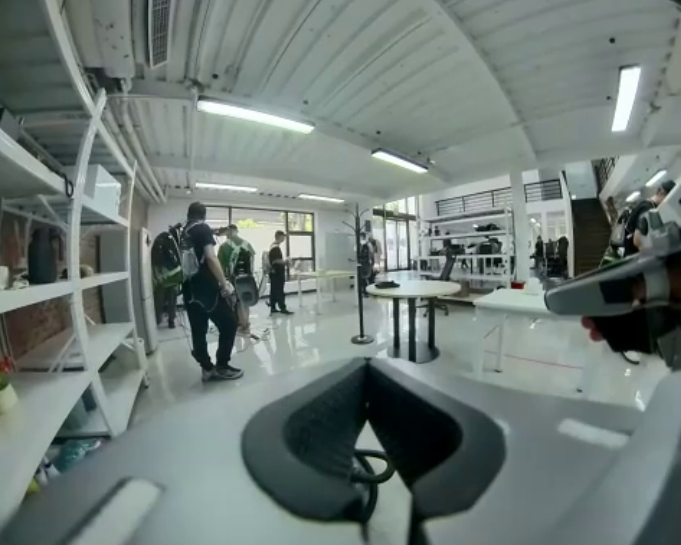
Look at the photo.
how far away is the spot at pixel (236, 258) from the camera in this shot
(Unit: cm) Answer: 305.4 centimeters
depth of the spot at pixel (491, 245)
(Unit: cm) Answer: 334.2 centimeters
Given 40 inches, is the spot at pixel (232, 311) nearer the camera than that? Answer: no
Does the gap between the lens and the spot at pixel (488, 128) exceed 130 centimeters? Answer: yes
